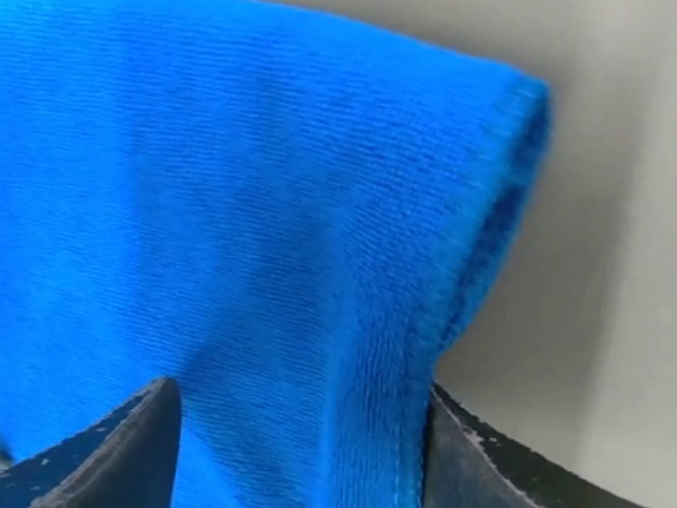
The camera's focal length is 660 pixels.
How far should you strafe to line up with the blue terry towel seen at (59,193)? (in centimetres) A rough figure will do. 6 cm to the left
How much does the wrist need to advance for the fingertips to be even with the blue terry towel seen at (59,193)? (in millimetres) about 40 mm
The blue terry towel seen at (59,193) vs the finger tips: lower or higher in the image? higher
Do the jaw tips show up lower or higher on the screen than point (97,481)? higher
